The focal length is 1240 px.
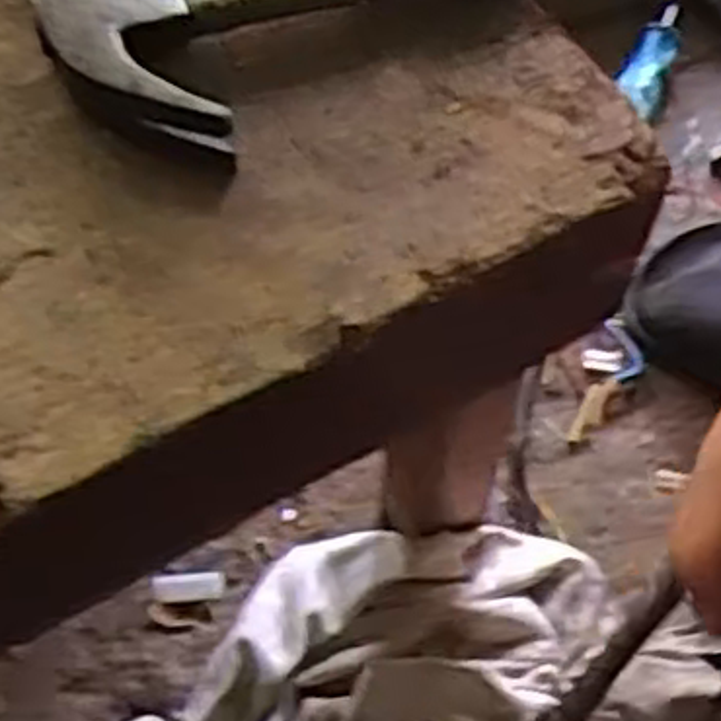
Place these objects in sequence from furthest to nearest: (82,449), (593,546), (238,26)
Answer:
(593,546)
(238,26)
(82,449)

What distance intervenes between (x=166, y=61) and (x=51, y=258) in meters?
0.066

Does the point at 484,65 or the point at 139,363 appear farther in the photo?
the point at 484,65

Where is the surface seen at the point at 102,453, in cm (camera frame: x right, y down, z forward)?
(-6.0, 2.1, 29.9)

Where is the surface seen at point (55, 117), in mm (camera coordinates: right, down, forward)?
(-86, -69, 349)

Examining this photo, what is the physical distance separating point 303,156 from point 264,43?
0.136ft

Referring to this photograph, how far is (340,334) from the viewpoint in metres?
0.319

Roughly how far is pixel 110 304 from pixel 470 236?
9.6 cm

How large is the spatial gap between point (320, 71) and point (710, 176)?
443mm

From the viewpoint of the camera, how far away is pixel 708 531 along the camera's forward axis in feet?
0.923

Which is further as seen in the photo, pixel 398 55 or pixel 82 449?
pixel 398 55

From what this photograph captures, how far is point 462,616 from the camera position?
1.937 ft

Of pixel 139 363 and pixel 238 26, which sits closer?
pixel 139 363

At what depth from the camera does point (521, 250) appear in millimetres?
332

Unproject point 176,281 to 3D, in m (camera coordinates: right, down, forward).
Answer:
(-0.048, -0.021, 0.324)

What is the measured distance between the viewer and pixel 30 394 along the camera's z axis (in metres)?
0.307

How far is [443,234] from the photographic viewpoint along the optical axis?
0.331 m

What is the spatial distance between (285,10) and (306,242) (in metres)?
0.076

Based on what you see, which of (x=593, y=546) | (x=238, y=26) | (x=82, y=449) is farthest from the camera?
(x=593, y=546)

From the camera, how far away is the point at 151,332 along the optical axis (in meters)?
0.316

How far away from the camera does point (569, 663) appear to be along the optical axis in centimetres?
59.1

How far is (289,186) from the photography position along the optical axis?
34.0 cm

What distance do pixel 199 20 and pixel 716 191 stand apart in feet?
1.537
